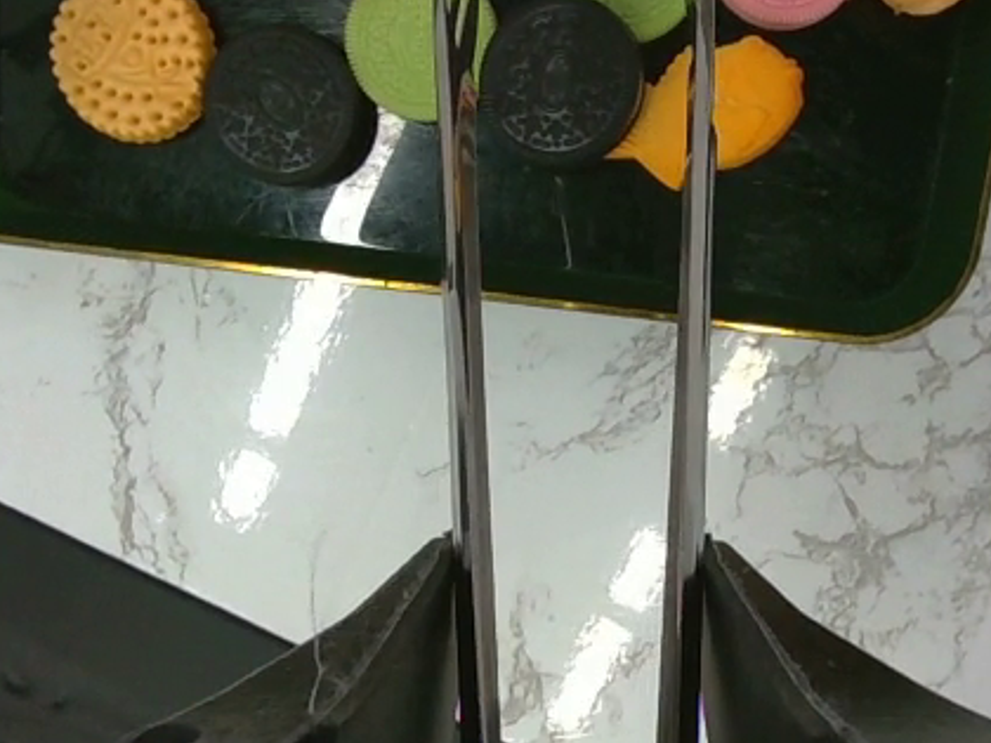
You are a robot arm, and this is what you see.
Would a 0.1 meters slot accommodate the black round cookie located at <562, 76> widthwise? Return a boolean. True
